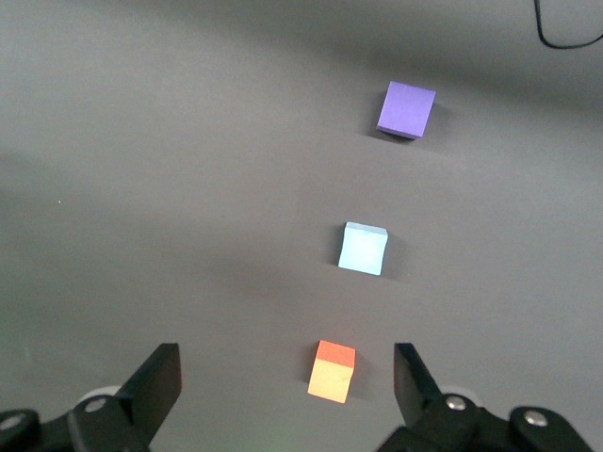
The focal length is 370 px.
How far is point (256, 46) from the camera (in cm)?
56.2
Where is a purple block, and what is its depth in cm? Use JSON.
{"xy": [407, 105], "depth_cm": 49.2}
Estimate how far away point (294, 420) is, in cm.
65.3
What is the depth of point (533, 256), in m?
0.548
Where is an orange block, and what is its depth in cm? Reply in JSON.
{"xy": [334, 363], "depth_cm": 56.3}
